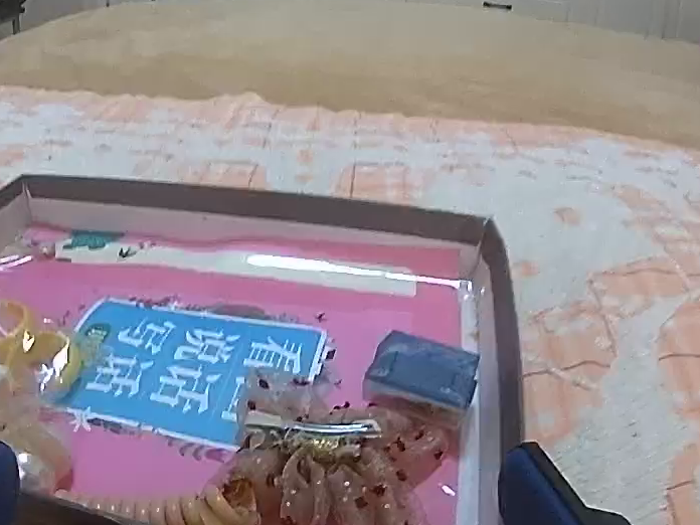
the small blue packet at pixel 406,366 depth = 23.7cm.
